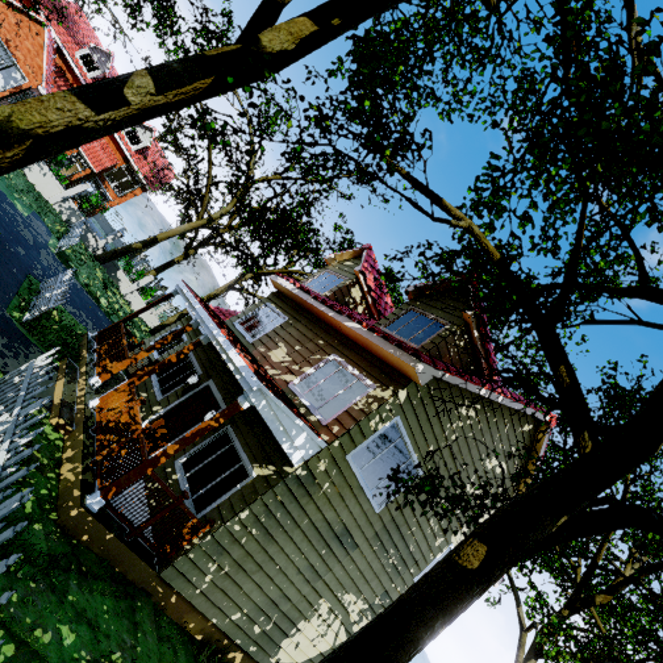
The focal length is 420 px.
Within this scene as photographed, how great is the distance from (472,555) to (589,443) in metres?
1.66

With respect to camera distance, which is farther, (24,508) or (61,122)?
(24,508)

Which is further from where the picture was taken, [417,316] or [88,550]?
[417,316]

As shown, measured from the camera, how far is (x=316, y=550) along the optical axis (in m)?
9.03

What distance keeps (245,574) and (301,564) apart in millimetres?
1232

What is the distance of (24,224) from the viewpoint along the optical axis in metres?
16.3

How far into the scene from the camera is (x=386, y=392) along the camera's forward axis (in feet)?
28.9

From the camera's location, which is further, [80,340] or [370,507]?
[80,340]

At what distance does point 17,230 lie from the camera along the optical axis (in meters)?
14.8

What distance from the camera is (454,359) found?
983 centimetres

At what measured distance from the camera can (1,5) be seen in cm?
2699

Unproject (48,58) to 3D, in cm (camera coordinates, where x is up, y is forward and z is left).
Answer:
(1835, 2864, 1897)

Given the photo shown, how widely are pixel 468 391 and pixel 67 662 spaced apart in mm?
8102

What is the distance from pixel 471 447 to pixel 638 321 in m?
5.17

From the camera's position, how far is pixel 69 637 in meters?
5.21

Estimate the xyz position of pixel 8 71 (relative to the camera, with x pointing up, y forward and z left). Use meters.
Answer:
(17.11, 28.21, 21.17)

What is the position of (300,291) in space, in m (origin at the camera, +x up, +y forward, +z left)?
(1.27, 13.35, 0.94)

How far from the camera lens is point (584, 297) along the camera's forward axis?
700cm

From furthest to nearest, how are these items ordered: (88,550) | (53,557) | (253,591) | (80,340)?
1. (80,340)
2. (253,591)
3. (88,550)
4. (53,557)

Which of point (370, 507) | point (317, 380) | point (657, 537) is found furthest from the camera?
point (657, 537)

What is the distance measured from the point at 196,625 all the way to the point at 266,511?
2489 millimetres

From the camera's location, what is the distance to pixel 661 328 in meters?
6.25

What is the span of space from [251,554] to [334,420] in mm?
2915
